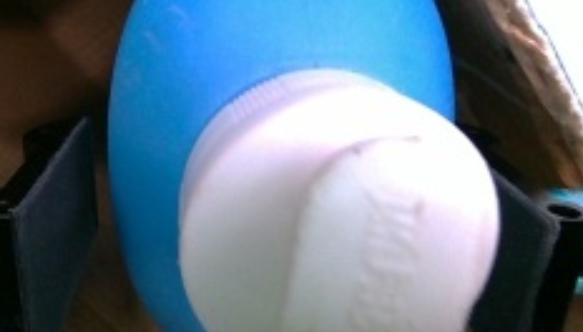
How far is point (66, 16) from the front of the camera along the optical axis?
0.696 ft

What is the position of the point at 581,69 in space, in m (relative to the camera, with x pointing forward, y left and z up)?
(0.279, -0.135, 0.046)

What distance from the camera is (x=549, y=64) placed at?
0.087m

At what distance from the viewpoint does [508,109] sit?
95mm

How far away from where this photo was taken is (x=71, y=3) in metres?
0.211

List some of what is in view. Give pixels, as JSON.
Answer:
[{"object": "blue bottle", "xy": [277, 31]}, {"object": "white cap", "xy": [340, 225]}]

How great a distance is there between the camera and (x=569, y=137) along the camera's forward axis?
0.082m

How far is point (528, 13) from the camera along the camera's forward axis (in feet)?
0.269

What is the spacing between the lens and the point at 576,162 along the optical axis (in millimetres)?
86

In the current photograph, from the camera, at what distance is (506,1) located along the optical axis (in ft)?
0.268
